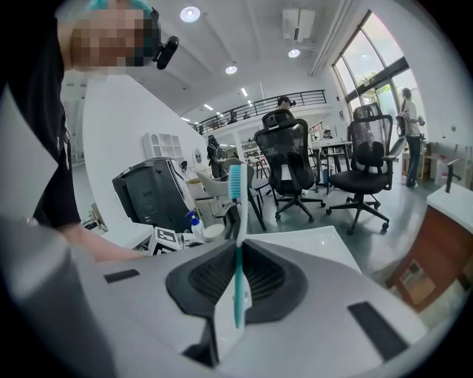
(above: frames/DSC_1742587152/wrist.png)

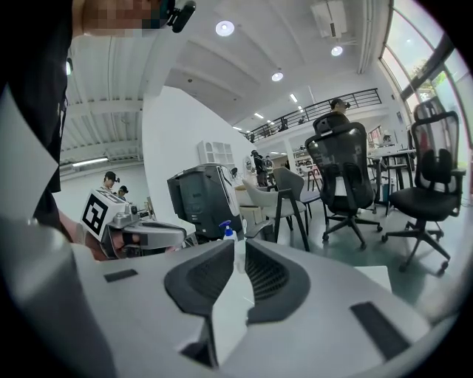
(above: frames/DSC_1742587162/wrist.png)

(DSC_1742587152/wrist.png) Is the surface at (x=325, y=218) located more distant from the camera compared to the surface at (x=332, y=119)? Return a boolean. False
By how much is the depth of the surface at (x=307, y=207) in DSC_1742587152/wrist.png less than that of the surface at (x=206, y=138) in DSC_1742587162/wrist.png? 1.584 metres.
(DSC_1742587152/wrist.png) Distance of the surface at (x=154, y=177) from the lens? Roughly 1.024 metres.
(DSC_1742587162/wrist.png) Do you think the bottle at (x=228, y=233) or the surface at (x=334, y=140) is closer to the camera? The bottle at (x=228, y=233).
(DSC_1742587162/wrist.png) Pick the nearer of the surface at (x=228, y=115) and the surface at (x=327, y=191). The surface at (x=327, y=191).
